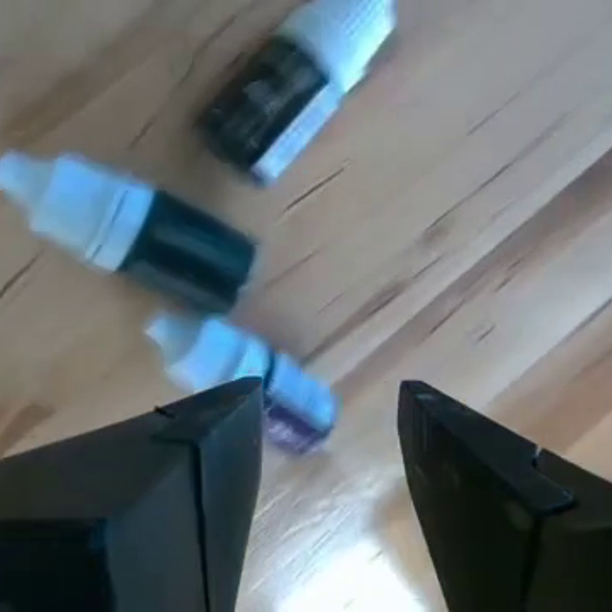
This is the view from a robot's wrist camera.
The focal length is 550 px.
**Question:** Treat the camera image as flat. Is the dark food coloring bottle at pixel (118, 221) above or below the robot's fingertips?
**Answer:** above

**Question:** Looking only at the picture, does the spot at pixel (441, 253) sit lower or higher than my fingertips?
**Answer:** higher

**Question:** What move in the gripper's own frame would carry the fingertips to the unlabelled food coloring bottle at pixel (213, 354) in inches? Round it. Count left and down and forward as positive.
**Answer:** [1, 0, 0]

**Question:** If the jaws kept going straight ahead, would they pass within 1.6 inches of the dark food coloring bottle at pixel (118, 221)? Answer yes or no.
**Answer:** no

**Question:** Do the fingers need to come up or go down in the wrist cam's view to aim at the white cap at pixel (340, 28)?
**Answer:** up

